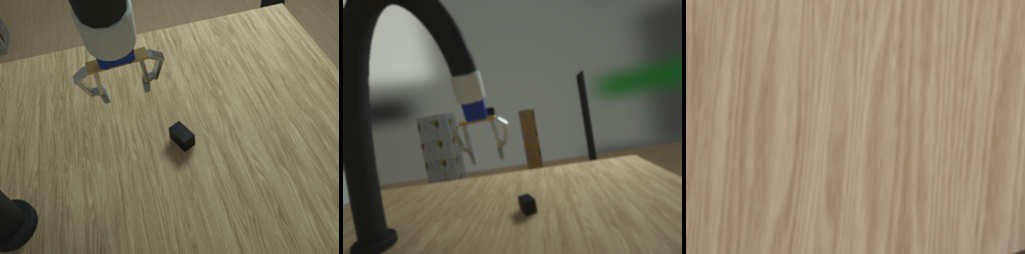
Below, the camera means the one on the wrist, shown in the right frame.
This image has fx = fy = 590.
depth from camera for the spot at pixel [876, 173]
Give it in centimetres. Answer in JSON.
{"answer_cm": 24.2}

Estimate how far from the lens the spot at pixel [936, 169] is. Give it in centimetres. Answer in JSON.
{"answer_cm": 24.2}

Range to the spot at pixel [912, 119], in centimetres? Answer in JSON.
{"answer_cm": 24.1}

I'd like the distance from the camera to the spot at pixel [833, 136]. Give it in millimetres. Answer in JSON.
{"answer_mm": 242}

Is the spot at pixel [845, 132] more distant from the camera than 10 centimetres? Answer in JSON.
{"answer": true}

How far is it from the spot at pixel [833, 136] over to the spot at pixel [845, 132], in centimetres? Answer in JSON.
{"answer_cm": 0.5}

